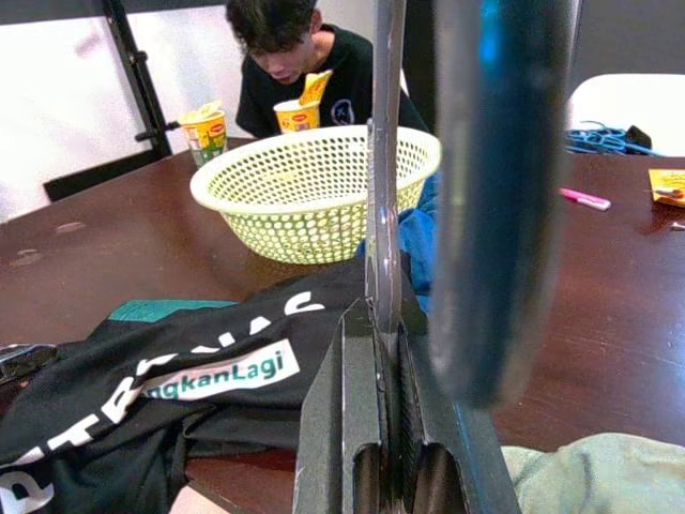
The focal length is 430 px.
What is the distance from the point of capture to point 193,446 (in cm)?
30.3

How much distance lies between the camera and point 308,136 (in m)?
0.67

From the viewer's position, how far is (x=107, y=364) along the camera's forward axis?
1.064 ft

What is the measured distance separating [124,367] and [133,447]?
0.189ft

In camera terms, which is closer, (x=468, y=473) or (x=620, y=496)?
(x=468, y=473)

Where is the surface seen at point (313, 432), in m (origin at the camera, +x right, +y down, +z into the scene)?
(-0.005, 0.029, 0.071)

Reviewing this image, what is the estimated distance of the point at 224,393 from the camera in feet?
0.99

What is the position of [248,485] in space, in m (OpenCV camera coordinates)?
(-0.061, 0.151, 0.280)

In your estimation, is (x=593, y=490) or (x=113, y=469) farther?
(x=113, y=469)

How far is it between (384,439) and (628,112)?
1172 mm

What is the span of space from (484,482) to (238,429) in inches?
10.45

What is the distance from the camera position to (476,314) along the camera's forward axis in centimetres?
6.4

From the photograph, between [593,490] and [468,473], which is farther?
[593,490]

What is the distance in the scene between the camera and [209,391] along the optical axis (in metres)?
0.30

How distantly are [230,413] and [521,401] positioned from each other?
20.8 centimetres

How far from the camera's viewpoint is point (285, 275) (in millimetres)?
489

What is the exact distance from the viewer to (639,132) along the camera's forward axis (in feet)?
3.17

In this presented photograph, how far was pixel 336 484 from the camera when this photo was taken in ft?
0.20

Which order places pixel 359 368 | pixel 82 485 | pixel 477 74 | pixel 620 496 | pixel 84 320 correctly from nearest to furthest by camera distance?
pixel 477 74, pixel 359 368, pixel 620 496, pixel 82 485, pixel 84 320

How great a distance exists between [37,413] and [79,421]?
0.03 metres

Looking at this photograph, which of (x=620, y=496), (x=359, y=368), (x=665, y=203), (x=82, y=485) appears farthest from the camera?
(x=665, y=203)

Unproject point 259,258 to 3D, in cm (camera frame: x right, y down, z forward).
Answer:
(-10.2, 0.8, 53.2)

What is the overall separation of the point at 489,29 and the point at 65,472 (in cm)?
35.1
